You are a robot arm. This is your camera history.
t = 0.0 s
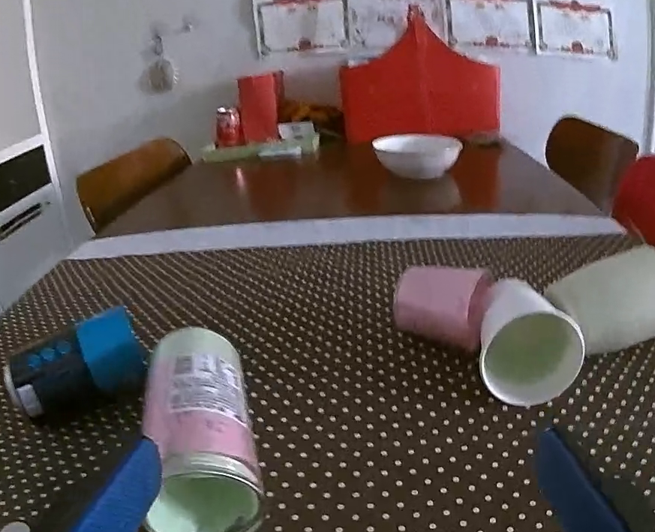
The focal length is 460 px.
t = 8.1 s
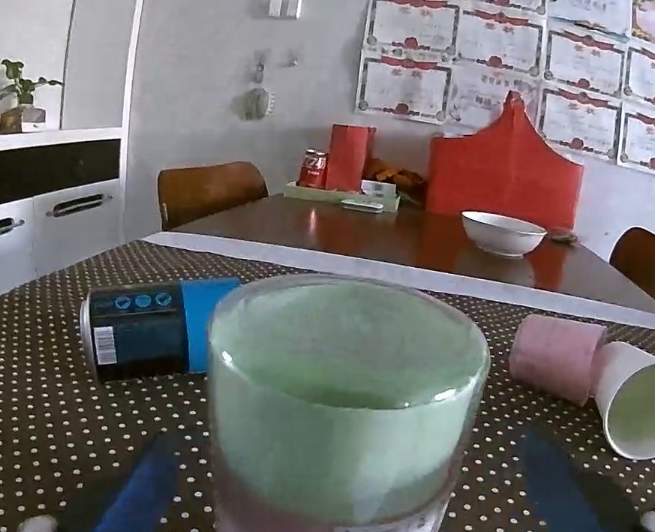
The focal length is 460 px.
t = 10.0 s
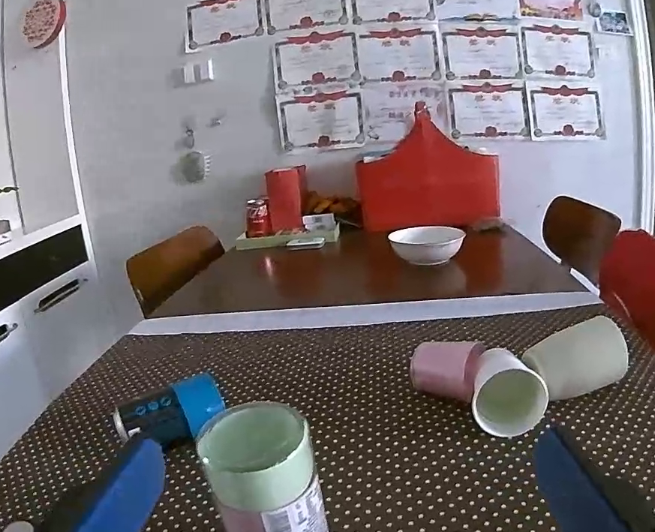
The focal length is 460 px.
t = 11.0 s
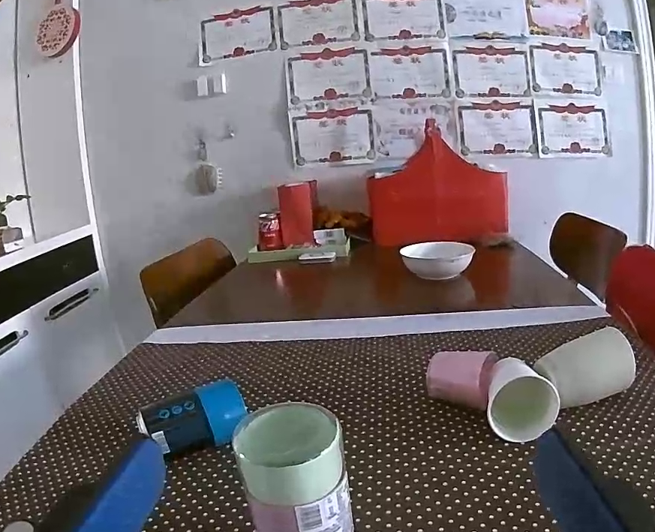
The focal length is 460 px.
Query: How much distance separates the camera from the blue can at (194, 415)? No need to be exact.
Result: Depth: 45 centimeters.
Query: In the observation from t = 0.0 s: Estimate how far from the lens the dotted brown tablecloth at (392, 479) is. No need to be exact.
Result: Its depth is about 26 centimeters.
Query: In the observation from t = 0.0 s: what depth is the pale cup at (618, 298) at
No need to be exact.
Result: The pale cup at (618, 298) sits about 31 centimeters away.
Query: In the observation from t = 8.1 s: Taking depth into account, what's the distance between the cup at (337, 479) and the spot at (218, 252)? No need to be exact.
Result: Roughly 56 centimeters in a straight line.
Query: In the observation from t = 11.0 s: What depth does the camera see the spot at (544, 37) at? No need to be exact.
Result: The depth is 134 centimeters.
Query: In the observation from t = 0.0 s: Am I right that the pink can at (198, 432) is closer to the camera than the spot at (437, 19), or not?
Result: yes
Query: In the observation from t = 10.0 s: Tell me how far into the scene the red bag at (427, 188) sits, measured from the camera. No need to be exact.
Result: 131 centimeters from the camera.
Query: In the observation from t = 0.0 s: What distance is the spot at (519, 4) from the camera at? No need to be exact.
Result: Roughly 115 centimeters from the viewpoint.
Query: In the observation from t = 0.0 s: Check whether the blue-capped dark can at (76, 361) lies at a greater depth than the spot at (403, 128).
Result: no
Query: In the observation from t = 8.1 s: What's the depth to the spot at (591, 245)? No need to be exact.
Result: 131 centimeters, roughly.
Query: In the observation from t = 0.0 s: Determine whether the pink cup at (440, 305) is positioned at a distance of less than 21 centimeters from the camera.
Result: no
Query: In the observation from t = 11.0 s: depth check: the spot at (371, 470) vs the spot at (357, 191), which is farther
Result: The spot at (357, 191), I'd say.
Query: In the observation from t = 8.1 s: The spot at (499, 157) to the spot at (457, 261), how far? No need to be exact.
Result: Just about 54 centimeters.
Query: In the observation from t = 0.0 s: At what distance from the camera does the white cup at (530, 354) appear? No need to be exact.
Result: 31 centimeters, roughly.
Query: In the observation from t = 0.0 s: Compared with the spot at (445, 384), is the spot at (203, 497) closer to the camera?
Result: yes
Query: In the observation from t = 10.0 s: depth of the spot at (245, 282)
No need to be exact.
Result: 101 centimeters or so.
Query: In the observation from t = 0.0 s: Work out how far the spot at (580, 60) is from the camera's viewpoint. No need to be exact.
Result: Maybe 120 centimeters.
